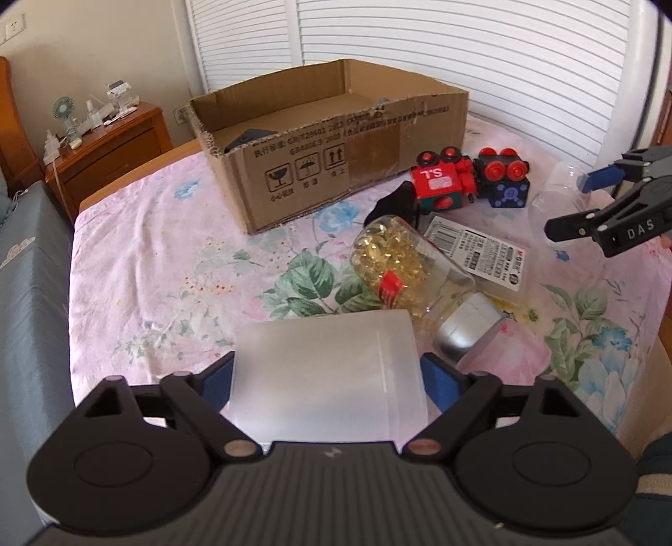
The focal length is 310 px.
I need to know: is the open cardboard box at 336,168 over 4 inches from the camera? Return JSON. -> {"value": true}
Let me know the depth of the frosted white plastic box at 328,374. [inches] A rough figure will do. Return JSON. -> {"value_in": 5}
Give the depth of the wooden nightstand at 109,143 relative to the camera. [inches] A rough figure will do. Return JSON. -> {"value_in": 30}
Depth of the white labelled packet at 479,252 from the viewer? [inches] A rough figure will do. Return JSON. -> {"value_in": 8}
Which of these is closer to the viewer: the jar at 559,189 or the silver cap at 468,326? Return JSON. -> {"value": "silver cap"}
dist the jar at 559,189 to the open cardboard box at 336,168? [inches] A rough figure will do. Return JSON. -> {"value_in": 7}
Depth reading at the surface at 80,362? [inches] A rough figure will do. Return JSON. -> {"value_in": 7}
What's the camera-distance offset of the surface at 74,250 beyond the surface at 278,389? [inches] A rough figure will do. Return JSON. -> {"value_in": 6}
